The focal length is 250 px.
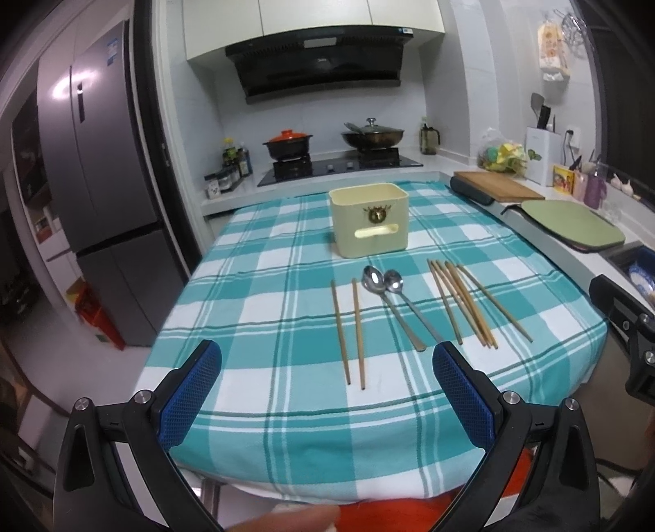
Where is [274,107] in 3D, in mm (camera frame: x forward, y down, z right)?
(1233, -955, -296)

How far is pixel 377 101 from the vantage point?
4.062 ft

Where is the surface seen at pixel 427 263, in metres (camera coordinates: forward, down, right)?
(0.493, -0.015, 0.211)

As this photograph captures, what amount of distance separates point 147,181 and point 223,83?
2.653 ft

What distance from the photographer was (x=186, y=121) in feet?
2.692

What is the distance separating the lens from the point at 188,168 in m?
0.861

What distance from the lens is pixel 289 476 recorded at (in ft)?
0.649

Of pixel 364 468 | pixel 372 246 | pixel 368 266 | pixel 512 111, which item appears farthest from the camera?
pixel 512 111

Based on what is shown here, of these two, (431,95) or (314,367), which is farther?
(431,95)

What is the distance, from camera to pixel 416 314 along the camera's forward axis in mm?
379

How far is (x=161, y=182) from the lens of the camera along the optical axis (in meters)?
0.805

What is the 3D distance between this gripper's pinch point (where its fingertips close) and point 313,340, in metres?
0.247

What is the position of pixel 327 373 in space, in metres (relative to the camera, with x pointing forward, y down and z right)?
(0.313, 0.134, 0.003)

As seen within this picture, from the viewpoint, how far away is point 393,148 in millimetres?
1110

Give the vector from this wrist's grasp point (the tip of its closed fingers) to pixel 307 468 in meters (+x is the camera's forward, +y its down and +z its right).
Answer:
(0.075, 0.173, -0.018)

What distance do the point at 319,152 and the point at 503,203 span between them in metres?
1.130

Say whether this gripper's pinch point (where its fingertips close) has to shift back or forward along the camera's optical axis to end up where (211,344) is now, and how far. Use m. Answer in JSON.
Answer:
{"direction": "back", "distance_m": 0.031}

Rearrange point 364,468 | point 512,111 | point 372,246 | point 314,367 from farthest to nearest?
point 512,111, point 372,246, point 314,367, point 364,468

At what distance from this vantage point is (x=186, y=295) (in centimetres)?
51.0

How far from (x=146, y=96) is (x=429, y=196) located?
1150mm

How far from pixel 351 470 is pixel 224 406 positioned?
180mm

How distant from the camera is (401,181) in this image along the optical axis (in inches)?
37.56

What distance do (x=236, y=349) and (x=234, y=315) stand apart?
8.8 centimetres

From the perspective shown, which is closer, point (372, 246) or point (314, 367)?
point (314, 367)

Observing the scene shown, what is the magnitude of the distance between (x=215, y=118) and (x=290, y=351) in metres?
1.376

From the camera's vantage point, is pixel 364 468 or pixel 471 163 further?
pixel 471 163

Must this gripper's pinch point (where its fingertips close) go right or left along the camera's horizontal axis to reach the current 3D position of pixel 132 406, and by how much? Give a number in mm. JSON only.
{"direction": "left", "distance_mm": 62}
